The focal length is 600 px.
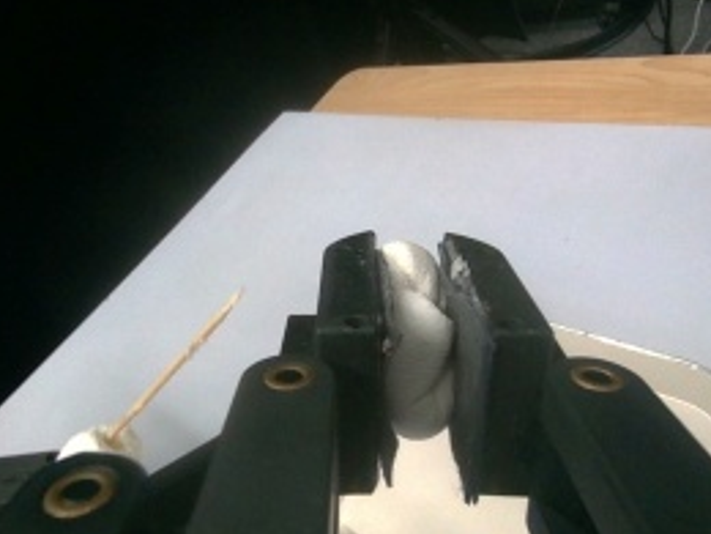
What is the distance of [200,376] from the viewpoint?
0.388 m

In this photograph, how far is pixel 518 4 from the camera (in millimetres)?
1441

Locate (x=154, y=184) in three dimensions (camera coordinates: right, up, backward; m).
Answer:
(-0.367, 0.150, -1.077)

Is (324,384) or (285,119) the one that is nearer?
(324,384)

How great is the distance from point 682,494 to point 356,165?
427 millimetres

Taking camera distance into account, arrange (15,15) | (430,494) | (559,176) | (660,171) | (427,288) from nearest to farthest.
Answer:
1. (427,288)
2. (430,494)
3. (660,171)
4. (559,176)
5. (15,15)

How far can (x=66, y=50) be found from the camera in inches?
37.17

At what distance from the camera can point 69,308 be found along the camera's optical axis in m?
1.012

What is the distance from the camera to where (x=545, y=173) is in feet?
1.185

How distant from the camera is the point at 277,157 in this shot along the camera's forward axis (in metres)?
0.542

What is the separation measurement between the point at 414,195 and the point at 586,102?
140 mm

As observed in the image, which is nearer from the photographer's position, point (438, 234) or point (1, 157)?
point (438, 234)

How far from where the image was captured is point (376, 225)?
0.406m

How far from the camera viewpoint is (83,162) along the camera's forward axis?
98.6 cm

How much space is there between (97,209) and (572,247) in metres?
0.900

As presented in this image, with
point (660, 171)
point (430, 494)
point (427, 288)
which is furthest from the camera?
point (660, 171)

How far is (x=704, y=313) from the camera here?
257mm

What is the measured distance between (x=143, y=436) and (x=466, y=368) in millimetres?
336

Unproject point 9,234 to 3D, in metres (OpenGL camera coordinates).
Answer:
(-0.550, 0.052, -0.934)

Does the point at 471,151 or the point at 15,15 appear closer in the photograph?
the point at 471,151

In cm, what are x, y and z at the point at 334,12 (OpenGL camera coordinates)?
(-4.6, 56.7, -131.0)

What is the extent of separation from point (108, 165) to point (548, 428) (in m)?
1.061

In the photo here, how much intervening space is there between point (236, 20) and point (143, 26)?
0.633 feet
